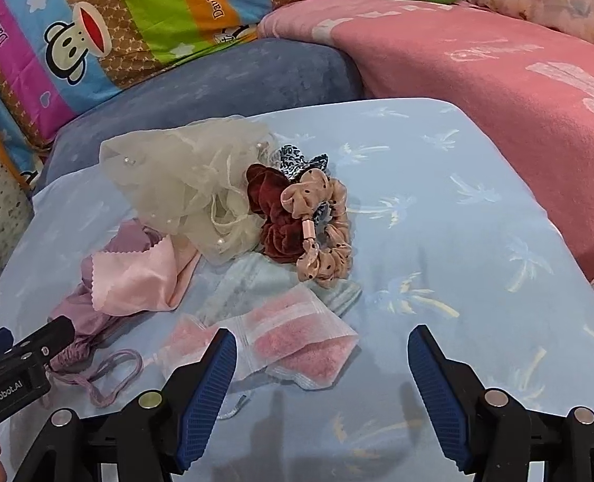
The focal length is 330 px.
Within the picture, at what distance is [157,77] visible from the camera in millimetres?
782

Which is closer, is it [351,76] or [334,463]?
[334,463]

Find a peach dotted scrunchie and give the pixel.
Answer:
(326, 244)

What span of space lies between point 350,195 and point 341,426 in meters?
0.18

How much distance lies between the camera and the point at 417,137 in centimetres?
32.1

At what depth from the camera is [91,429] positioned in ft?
0.21

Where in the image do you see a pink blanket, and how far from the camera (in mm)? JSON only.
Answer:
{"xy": [532, 86], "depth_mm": 303}

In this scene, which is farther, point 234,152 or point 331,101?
point 331,101

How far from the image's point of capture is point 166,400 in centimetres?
7.4

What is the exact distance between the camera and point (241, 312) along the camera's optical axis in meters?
0.21

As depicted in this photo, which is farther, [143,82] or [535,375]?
[143,82]

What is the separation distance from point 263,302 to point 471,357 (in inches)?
5.33

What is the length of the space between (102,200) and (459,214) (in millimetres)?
408

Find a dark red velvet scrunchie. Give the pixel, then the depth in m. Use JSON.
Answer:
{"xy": [273, 217], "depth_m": 0.205}

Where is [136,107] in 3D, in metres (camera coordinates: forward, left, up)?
(0.626, 0.362, 0.301)

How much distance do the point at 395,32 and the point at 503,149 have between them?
1.028ft

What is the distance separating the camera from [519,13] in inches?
26.75

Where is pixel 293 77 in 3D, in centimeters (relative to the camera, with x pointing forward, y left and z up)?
(62.3, 1.2, 34.3)

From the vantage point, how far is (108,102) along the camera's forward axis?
72.4 centimetres

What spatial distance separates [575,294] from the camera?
0.543ft

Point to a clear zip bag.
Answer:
(299,338)
